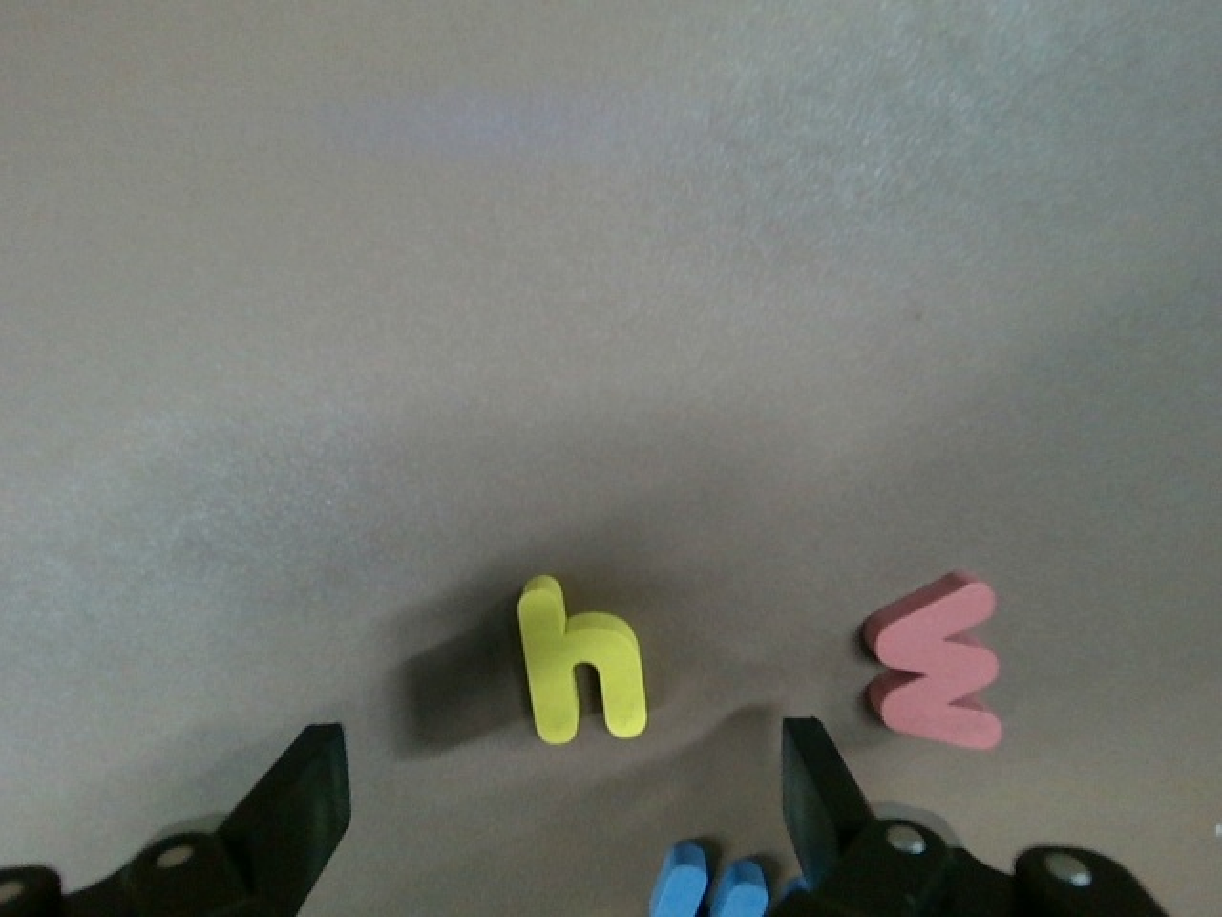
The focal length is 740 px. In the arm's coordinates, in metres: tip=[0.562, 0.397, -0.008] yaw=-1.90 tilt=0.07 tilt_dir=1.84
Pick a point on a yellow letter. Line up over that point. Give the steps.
Yellow letter: at (558, 644)
Where the gripper would land: (566, 730)
Error right in the image: about 0.000 m
Error up in the image: about 0.024 m
Image right, in the arm's axes = (cos(yaw), sin(yaw)) = (cos(-1.90), sin(-1.90)) = (-0.323, -0.946)
Image up, in the arm's axes = (-sin(yaw), cos(yaw)) = (0.946, -0.323)
Move = error right * image right + error up * image up = 0.000 * (-0.323, -0.946) + 0.024 * (0.946, -0.323) = (0.023, -0.008) m
Target = tip + move = (0.562, 0.397) + (0.023, -0.008) = (0.585, 0.389) m
Length of the move = sqrt(0.023^2 + (-0.008)^2) = 0.024 m
Lined up before moving (within 0.02 m)? 0.024 >= 0.02, so no
